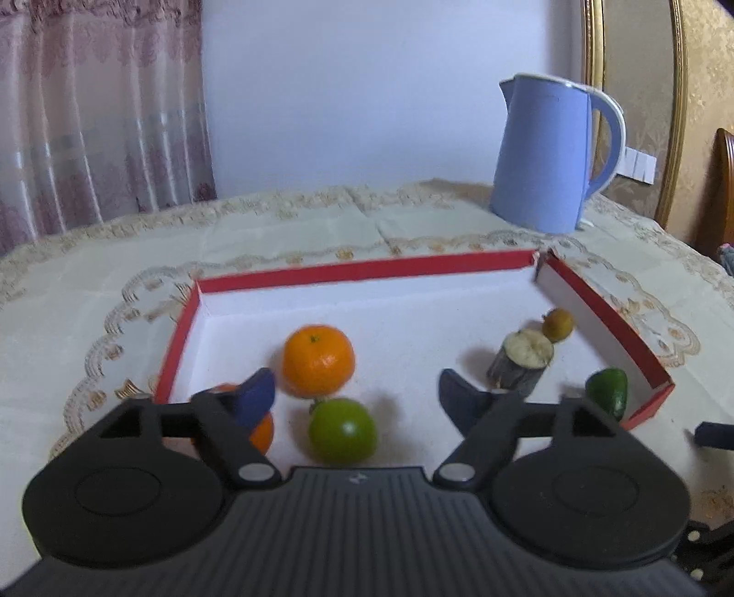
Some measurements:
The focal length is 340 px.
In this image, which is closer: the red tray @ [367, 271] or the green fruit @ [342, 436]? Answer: Looks like the green fruit.
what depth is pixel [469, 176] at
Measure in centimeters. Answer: Depth: 102.7 centimeters.
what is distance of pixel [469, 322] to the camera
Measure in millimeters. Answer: Its depth is about 258 millimeters.
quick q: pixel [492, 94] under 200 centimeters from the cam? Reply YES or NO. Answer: YES
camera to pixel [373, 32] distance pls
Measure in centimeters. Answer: Its depth is about 80.8 centimeters.
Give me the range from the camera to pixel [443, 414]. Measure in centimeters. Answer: Maybe 18.7 centimeters.
